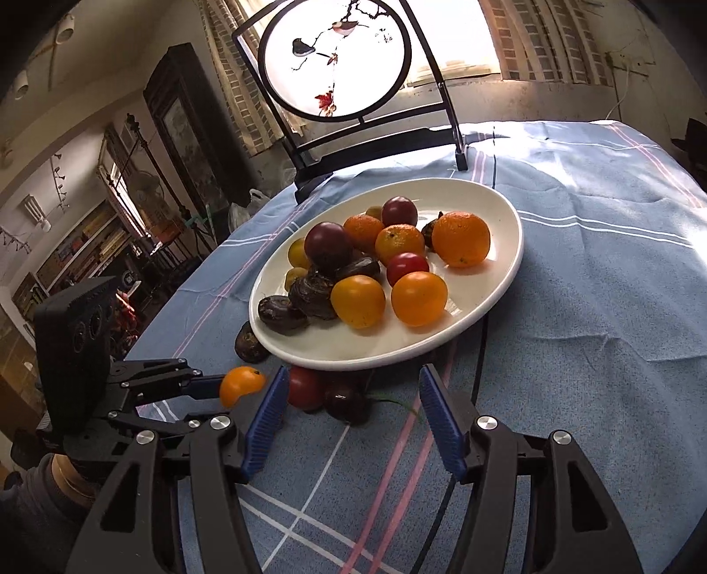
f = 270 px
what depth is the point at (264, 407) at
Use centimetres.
Approximately 8.9 centimetres.

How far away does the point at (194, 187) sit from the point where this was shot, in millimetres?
Its depth is about 1586 millimetres.

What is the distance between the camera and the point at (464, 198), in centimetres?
That's 25.0 centimetres.

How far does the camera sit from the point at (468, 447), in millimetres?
Maybe 69 millimetres.

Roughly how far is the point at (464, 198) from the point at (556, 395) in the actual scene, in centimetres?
It comes to 21.0 centimetres.

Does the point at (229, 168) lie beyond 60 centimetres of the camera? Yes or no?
yes

